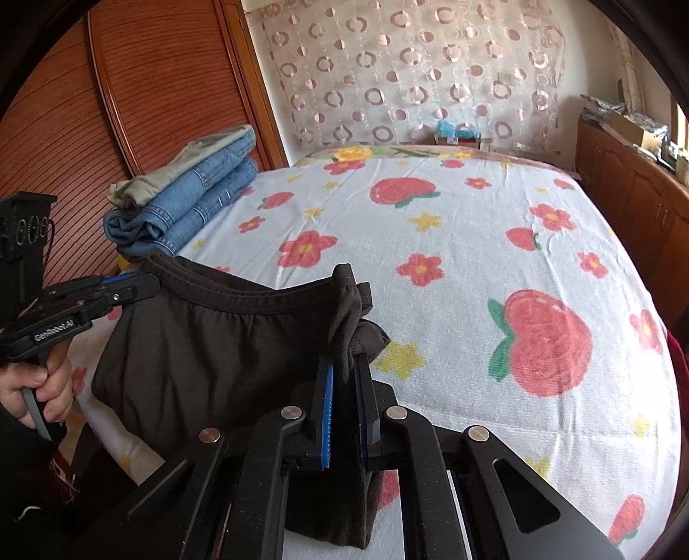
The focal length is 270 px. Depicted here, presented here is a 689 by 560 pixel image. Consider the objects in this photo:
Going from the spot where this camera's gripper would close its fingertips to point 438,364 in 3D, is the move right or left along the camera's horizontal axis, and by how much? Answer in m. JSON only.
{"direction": "right", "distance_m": 0.053}

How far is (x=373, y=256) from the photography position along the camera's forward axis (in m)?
0.221

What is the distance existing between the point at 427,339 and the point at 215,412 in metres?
0.133

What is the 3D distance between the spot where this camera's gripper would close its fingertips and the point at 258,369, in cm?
5.8

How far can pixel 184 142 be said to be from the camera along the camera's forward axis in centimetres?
74.5

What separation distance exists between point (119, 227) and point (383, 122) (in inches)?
74.12

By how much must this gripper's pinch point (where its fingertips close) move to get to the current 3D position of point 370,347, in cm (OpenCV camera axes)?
(1.4, -0.9, 1.6)

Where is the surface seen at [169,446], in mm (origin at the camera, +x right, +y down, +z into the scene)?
(-102, 88, 117)

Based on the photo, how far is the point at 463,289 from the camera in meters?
0.178

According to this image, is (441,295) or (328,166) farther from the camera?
(328,166)

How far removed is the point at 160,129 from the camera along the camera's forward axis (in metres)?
0.632

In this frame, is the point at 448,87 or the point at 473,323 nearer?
the point at 473,323

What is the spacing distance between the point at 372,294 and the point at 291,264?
8.5 centimetres

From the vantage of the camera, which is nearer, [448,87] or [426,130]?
[448,87]

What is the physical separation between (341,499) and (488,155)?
141.3 cm

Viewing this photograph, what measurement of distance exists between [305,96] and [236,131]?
1.789m

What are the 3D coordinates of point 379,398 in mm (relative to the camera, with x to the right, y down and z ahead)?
(12, 34, 85)

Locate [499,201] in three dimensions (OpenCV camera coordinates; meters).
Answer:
(0.170, -0.104, 0.246)

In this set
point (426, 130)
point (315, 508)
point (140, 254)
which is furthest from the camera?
point (426, 130)

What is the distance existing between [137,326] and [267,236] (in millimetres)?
174

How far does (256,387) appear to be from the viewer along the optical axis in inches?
5.82

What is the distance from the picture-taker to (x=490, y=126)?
1.364 metres

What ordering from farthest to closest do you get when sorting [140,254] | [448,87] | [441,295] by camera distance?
[448,87] → [140,254] → [441,295]

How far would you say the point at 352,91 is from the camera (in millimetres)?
1523

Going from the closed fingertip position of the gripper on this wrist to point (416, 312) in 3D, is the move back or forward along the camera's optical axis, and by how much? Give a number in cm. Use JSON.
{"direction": "forward", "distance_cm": 4.4}

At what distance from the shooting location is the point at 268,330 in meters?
0.162

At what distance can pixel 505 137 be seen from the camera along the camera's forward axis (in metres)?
1.361
